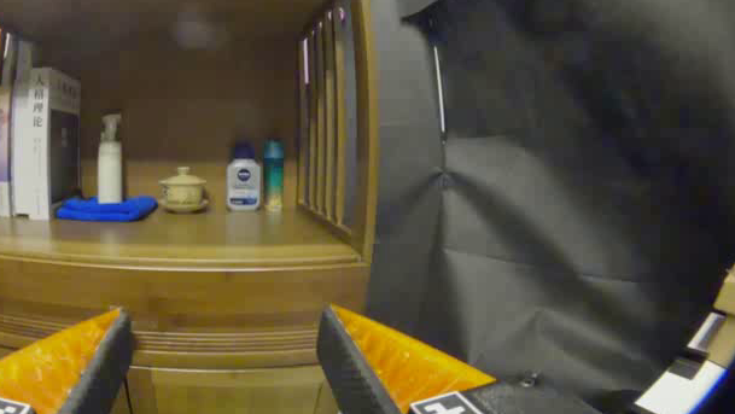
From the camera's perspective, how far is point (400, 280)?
1.097 m

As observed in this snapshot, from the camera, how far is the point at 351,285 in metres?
0.423

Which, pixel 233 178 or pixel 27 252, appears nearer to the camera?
pixel 27 252

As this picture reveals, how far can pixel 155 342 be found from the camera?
13.94 inches

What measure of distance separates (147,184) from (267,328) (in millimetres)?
430

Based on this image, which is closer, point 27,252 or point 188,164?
point 27,252

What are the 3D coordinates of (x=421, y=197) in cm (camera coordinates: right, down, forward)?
(15.2, -2.7, 107.1)

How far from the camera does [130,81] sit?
0.579 m

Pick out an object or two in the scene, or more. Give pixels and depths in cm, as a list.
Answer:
- folded blue cloth (104, 209): 48.8 cm
- white spray bottle (110, 158): 55.6 cm
- small lidded cup (181, 188): 58.8 cm
- wooden cabinet (151, 270): 34.1 cm
- countertop stand books (42, 141): 41.0 cm

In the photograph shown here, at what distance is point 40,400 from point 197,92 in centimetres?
68.9

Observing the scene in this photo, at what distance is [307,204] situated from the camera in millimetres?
664

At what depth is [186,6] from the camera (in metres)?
0.449

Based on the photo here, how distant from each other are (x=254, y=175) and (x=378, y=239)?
0.509 m

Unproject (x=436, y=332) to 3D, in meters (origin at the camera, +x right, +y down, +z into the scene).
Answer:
(0.217, 0.394, 1.024)

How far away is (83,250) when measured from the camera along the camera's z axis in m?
0.344

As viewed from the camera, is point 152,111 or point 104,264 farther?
point 152,111

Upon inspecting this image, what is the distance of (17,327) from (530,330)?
91.1 cm

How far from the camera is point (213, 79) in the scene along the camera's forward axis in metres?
0.640
